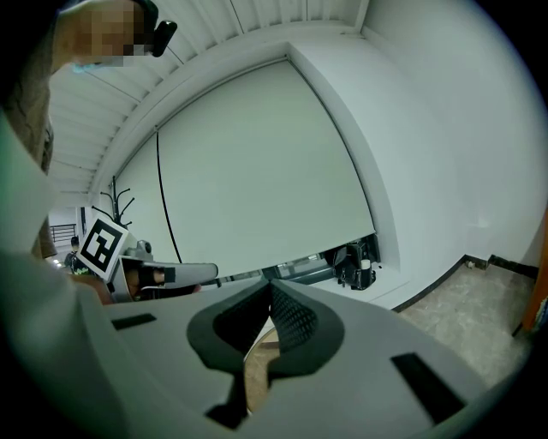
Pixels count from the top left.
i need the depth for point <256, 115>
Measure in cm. 91 centimetres
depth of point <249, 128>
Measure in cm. 92 centimetres
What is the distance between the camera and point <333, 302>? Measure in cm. 6 centimetres
